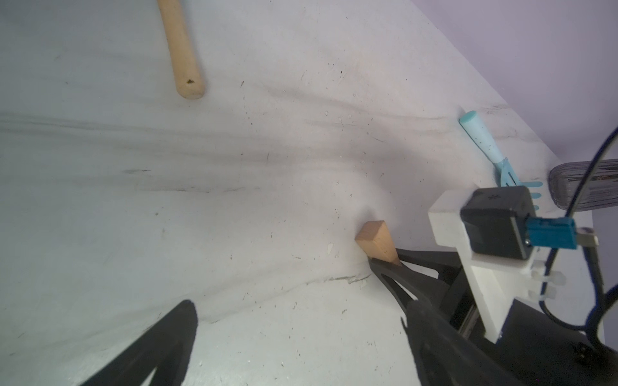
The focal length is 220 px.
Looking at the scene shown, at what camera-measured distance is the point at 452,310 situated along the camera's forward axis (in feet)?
0.556

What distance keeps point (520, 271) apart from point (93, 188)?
0.278 m

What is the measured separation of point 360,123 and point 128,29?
242 mm

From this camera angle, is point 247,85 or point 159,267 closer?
point 159,267

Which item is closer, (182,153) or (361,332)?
(182,153)

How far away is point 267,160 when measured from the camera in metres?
0.214

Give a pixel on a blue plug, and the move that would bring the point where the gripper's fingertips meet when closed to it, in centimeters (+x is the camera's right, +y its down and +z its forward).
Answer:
[552, 235], offset (13.6, -2.7, 2.3)

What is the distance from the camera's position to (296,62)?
0.812 ft

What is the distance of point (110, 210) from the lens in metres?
0.157

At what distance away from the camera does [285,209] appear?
0.700ft

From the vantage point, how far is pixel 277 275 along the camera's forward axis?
20.0cm

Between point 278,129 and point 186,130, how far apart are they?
84mm

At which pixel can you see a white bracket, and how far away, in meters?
(468, 271), 0.145 meters

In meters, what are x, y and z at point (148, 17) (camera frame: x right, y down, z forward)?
(-0.135, -0.140, 0.188)

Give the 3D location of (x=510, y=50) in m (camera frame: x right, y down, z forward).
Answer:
(0.385, -0.243, 0.404)

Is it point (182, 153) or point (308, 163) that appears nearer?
point (182, 153)

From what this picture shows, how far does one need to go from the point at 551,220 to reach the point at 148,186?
265 millimetres

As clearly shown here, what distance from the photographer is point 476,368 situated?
0.199 ft

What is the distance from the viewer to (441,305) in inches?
6.88
